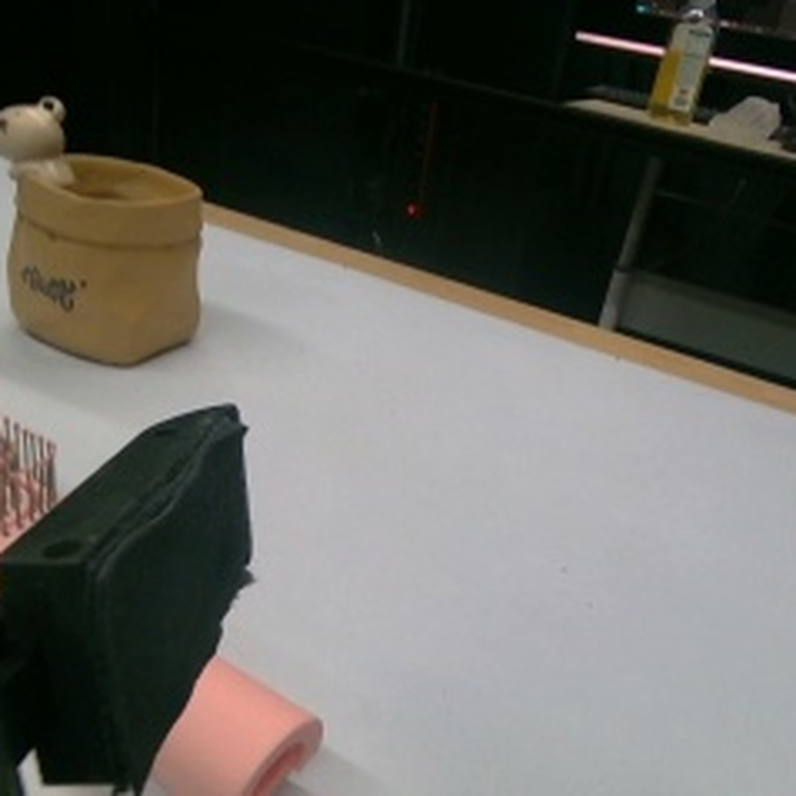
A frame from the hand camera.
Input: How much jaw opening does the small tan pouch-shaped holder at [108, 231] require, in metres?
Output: About 0.080 m
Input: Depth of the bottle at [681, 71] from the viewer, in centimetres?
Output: About 124.3 cm
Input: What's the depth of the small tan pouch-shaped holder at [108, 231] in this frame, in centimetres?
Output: About 30.0 cm
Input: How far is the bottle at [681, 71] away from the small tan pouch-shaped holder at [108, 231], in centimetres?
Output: About 118.0 cm
